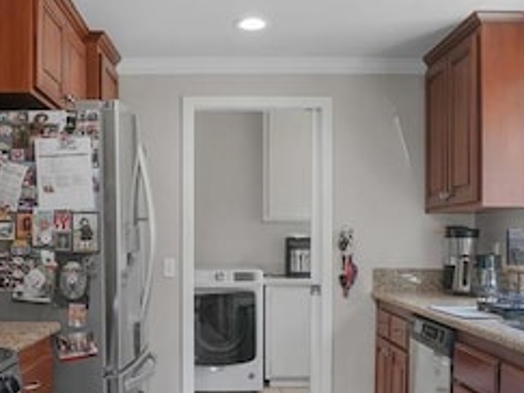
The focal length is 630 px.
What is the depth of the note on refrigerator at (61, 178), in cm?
241.6
